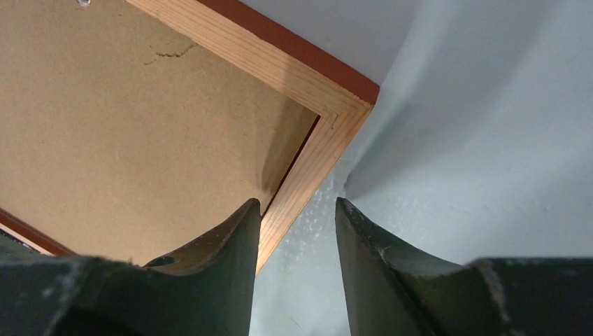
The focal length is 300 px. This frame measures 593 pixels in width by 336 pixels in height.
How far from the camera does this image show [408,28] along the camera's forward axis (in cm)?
9.9

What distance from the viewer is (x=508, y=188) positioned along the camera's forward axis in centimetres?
11.9

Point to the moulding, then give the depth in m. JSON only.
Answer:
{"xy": [329, 112], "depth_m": 0.107}

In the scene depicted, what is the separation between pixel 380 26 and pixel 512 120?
57 millimetres

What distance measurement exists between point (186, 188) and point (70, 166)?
104 mm

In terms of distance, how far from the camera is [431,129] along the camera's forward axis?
0.380 ft

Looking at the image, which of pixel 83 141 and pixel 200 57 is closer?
pixel 200 57

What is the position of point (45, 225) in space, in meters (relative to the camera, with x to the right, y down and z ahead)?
(-0.255, 0.056, 0.298)

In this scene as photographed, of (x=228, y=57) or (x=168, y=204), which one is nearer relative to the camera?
(x=228, y=57)

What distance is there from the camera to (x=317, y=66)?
10.3 centimetres

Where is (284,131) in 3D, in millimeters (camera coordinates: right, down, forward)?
(-6, -16, 129)

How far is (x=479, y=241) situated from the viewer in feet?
0.456

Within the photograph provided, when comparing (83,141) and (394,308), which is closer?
(394,308)

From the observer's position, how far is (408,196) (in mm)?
138

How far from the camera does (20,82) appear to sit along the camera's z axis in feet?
0.579

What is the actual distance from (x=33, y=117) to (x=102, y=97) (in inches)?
3.03

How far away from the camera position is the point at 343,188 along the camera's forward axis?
0.148 m

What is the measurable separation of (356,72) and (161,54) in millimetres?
83
